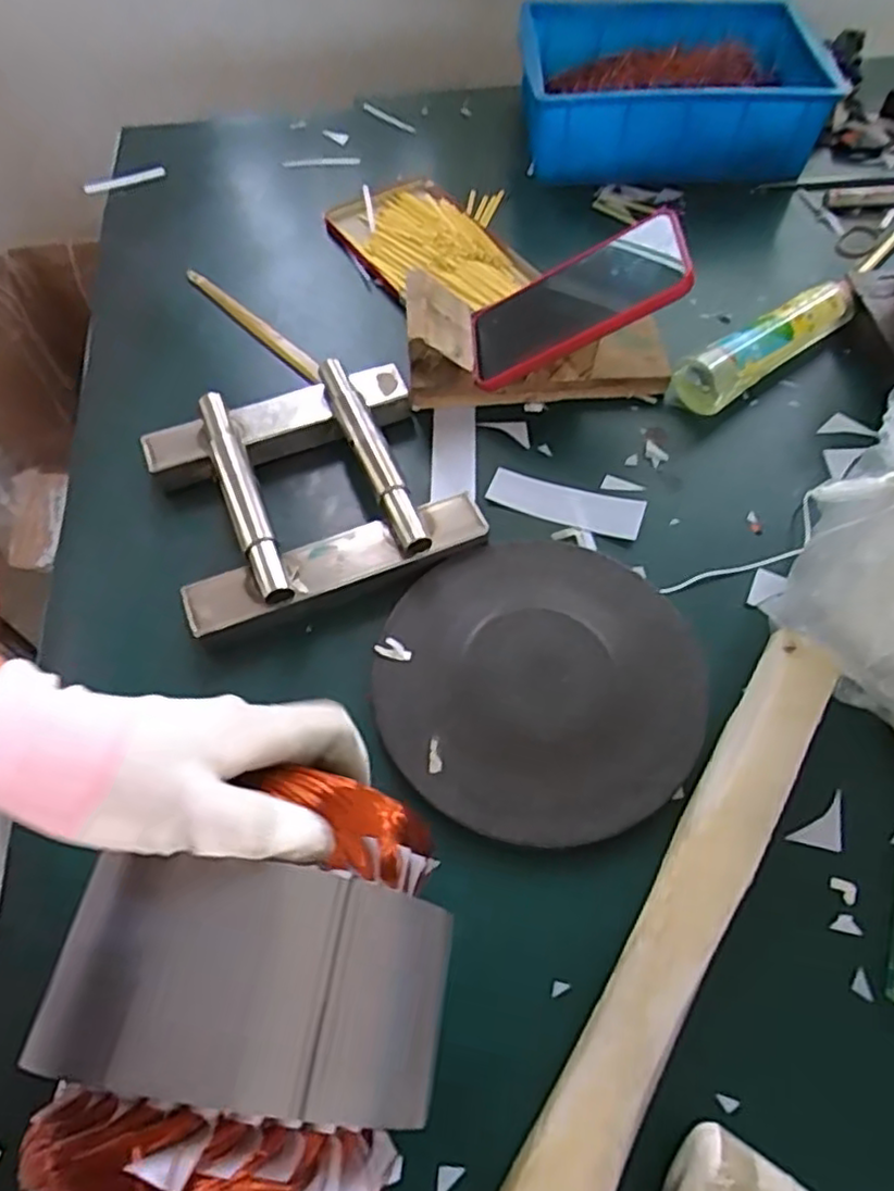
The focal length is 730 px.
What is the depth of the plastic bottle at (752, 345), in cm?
59.2
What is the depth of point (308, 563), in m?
0.487
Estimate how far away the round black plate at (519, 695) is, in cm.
44.5
